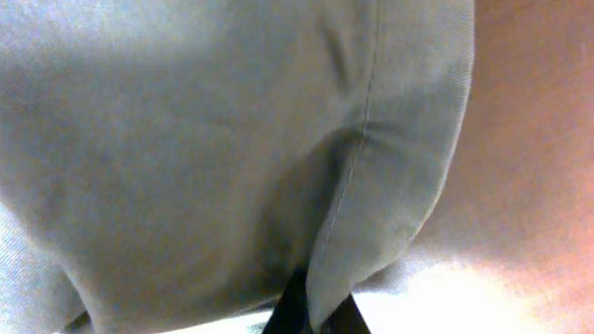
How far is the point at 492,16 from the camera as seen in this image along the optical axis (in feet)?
0.251

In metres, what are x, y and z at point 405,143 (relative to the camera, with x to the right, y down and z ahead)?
(0.026, -0.006, 0.085)

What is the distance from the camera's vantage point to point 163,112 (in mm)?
85

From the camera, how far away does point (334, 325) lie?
0.065 m

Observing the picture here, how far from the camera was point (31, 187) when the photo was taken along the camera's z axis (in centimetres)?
9.1

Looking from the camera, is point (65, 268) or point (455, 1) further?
point (65, 268)

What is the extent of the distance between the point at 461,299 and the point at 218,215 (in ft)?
0.229

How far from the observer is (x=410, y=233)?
90mm

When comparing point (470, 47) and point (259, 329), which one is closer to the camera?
point (470, 47)

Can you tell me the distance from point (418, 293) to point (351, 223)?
0.097 ft

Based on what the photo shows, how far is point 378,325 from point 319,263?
0.028 metres

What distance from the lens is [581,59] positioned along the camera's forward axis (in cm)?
7.7

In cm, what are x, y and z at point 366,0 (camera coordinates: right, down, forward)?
(1.5, -3.6, 7.7)

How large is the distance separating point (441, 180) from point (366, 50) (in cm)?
3.6

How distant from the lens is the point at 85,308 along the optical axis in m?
0.102

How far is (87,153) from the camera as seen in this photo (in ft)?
0.291

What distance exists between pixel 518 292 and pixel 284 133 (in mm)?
77

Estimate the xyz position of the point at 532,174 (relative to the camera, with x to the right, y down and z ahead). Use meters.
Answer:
(0.059, 0.002, 0.086)

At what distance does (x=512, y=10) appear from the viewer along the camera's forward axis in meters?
0.076

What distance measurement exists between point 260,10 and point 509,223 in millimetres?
80
